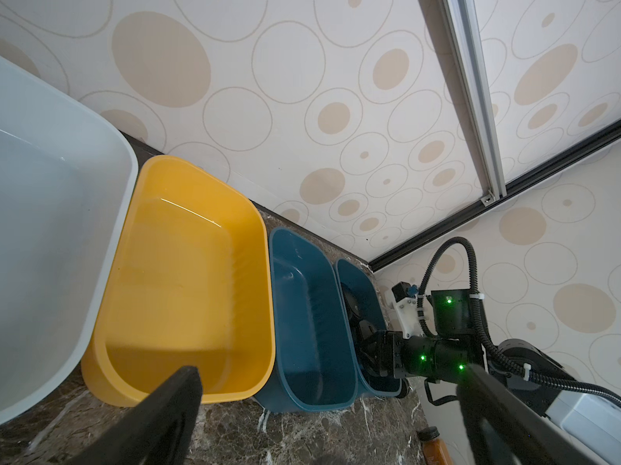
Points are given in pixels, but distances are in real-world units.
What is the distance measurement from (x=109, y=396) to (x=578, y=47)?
772 mm

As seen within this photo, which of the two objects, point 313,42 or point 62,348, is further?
point 313,42

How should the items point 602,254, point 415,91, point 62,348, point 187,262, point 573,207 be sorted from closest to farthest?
point 62,348 < point 187,262 < point 415,91 < point 602,254 < point 573,207

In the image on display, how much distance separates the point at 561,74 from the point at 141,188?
70.6 cm

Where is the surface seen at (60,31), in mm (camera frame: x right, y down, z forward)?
(-266, -202, 296)

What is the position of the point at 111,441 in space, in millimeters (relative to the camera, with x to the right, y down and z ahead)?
(-47, 47, 65)

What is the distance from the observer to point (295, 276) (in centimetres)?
49.5

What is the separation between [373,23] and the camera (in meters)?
0.346

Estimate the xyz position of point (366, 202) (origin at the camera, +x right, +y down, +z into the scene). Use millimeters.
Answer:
(144, -70, 655)

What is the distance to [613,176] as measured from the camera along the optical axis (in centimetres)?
58.8

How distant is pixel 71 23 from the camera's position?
0.293m

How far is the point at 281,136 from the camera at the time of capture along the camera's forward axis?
45.8 cm

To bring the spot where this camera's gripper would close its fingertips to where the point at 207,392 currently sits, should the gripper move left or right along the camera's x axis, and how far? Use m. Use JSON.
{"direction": "left", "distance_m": 0.112}

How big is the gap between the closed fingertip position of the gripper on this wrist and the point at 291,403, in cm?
23.3

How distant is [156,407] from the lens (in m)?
0.076

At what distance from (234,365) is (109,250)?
0.173 metres

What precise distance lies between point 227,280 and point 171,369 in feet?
0.404

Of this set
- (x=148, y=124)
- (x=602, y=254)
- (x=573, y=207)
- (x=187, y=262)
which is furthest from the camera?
(x=573, y=207)

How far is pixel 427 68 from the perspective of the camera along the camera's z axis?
1.338ft

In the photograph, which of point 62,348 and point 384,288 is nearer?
point 62,348

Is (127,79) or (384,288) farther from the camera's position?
(384,288)

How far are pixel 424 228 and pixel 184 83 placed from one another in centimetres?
73.3

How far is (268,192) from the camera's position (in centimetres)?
55.3

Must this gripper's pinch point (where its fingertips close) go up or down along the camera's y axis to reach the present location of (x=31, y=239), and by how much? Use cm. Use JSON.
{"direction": "up", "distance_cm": 4.5}

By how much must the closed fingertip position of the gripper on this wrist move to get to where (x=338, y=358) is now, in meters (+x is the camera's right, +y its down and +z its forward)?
(0.040, 0.141, 0.324)

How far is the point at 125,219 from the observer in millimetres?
234

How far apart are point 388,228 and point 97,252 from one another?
0.689 meters
